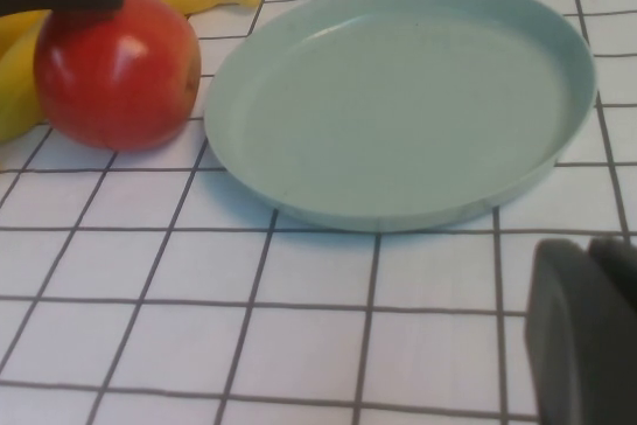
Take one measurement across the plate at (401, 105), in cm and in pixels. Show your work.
Physical size ≈ 18.8 cm
Edges: (207, 133), (595, 77)
Apparent size = √((595 − 207)² + (133 − 77)²) = 392 px
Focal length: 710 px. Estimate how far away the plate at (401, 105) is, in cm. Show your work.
Depth = focal length × physical size ÷ apparent size = 710 × 18.8 ÷ 392 = 34.1 cm
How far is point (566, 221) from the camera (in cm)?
29.3
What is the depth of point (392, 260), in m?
0.294
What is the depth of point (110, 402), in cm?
26.9
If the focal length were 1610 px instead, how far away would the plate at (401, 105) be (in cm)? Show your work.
Depth = focal length × physical size ÷ apparent size = 1610 × 18.8 ÷ 392 = 77.2 cm
